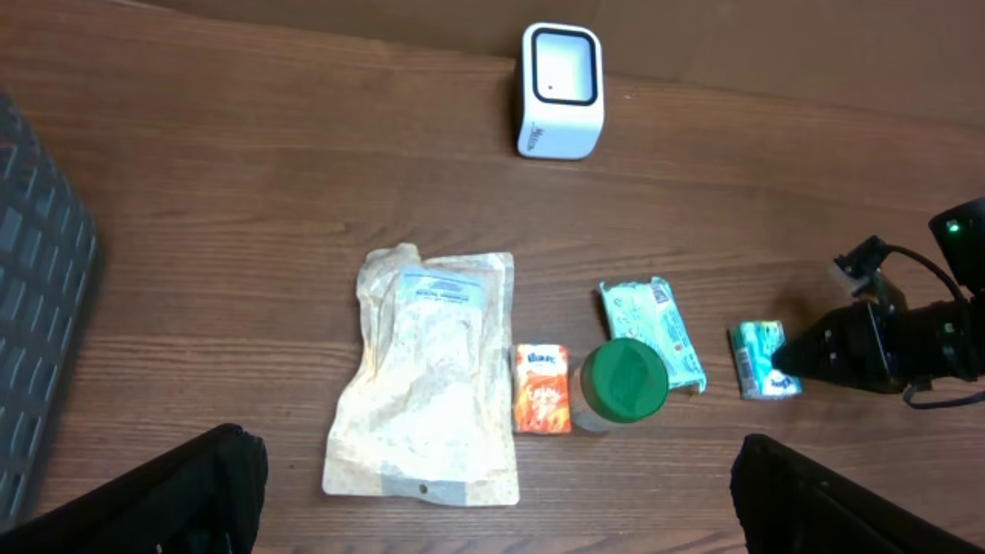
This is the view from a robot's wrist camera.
What's the straight distance from the pale pouch @ (422,433) over to the packet @ (542,413)?
Approx. 10.3 centimetres.
Hey, how wide's the packet @ (542,413)?
Approx. 4.6 centimetres.
In terms of depth, which comes first from the camera: the packet @ (542,413) or the white barcode scanner @ (559,66)?
The packet.
Along whichever side is longest, how long is the packet @ (542,413)?
Approx. 7.5 centimetres.
